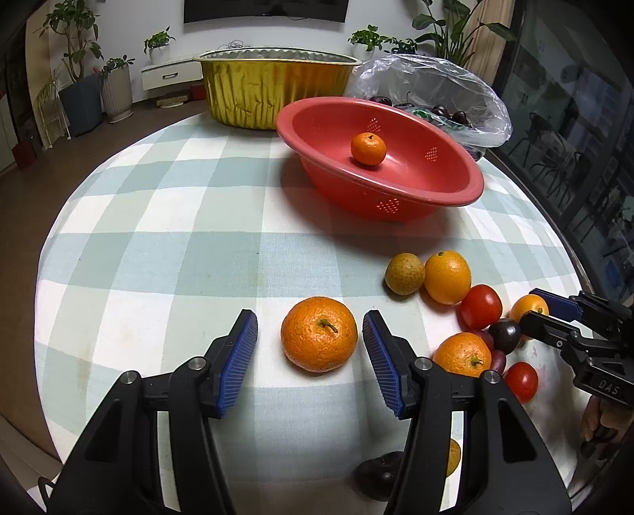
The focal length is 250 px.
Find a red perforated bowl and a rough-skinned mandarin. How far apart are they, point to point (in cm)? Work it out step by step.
Red perforated bowl: pixel (436, 194), depth ≈ 13.9 cm
Rough-skinned mandarin: pixel (319, 334), depth ≈ 10.7 cm
Difference across the image ≈ 10.7 cm
Depth difference = 13.9 − 10.7 = 3.2 cm
Distance = √(difference across the image² + depth difference²) = √(10.7² + 3.2²) = 11.2 cm
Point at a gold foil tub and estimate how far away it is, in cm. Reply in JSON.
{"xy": [274, 95], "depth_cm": 23.9}
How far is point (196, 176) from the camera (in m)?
0.212
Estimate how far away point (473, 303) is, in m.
0.136
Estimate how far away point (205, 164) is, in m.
0.226
